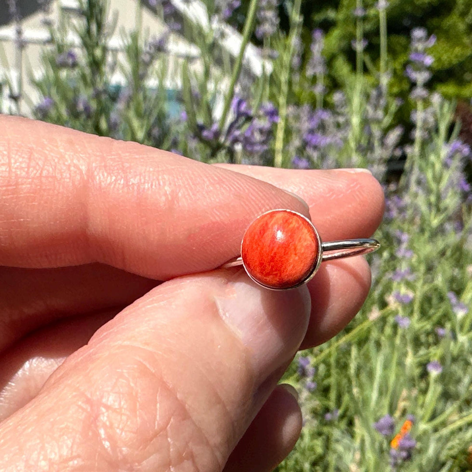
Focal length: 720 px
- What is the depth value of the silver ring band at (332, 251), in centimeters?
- around 9.2 centimeters
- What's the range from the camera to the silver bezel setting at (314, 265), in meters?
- around 0.082 meters
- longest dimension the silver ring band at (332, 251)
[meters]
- around 0.021 meters
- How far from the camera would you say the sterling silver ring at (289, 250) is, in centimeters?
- around 8.2 centimeters
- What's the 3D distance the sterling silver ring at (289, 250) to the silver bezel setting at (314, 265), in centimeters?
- around 0.3 centimeters
